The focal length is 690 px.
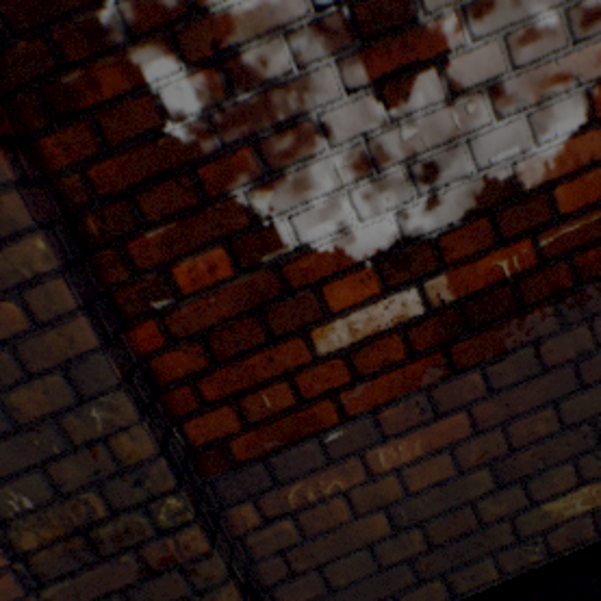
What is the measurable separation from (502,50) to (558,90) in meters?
0.17

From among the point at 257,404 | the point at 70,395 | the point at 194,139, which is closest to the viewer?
the point at 70,395

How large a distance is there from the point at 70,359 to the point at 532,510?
1.28m

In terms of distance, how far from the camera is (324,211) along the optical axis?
1.72 meters

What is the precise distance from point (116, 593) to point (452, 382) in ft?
3.27

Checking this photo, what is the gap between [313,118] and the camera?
5.54 feet

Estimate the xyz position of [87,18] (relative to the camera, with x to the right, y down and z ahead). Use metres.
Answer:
(-0.45, -0.59, 1.65)

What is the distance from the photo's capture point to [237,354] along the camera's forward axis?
1.78 metres

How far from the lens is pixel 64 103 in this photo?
1.68m

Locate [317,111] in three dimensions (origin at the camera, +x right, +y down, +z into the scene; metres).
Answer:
(0.05, -0.43, 1.69)

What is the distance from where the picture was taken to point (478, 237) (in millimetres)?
1738

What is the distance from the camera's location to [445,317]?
1772 millimetres

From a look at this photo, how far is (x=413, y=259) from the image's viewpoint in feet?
5.72

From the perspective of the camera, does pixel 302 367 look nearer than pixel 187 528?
No

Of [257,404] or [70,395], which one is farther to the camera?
[257,404]

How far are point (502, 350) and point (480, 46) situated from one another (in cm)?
74

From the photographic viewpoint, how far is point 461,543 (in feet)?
6.18

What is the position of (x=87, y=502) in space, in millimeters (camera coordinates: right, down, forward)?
(-489, 478, 1639)

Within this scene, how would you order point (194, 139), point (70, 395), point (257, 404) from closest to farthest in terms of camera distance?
point (70, 395)
point (194, 139)
point (257, 404)

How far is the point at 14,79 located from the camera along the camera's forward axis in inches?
65.7

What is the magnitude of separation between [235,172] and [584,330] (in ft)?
3.22

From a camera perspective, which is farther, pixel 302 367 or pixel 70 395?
pixel 302 367

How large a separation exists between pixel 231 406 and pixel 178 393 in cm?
13
